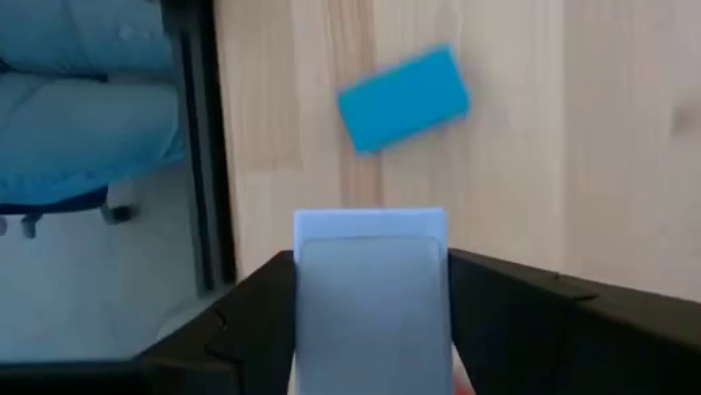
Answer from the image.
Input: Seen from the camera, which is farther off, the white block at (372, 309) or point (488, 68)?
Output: point (488, 68)
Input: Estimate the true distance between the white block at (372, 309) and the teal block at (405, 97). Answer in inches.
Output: about 6.0 inches
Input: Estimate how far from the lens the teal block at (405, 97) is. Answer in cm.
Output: about 22.3 centimetres
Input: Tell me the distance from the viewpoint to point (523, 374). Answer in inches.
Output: about 2.8 inches
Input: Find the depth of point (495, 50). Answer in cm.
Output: about 22.6 centimetres
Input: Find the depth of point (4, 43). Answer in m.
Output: about 0.537 metres
